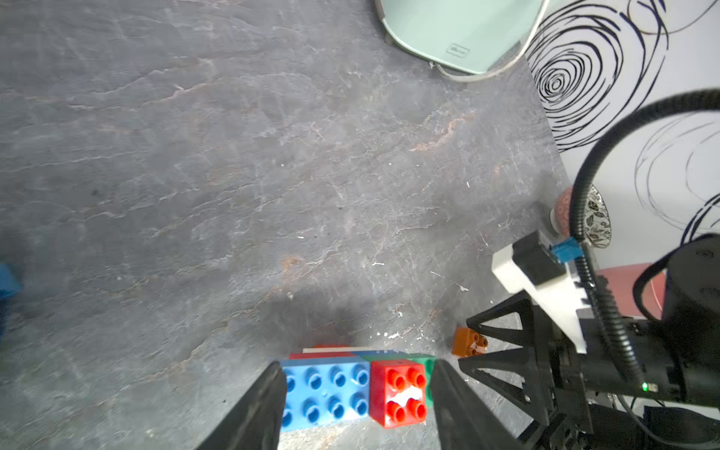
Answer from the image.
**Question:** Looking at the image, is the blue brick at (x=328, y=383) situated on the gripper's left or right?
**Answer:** left

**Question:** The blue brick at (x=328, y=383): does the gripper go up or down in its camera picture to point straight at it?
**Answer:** down

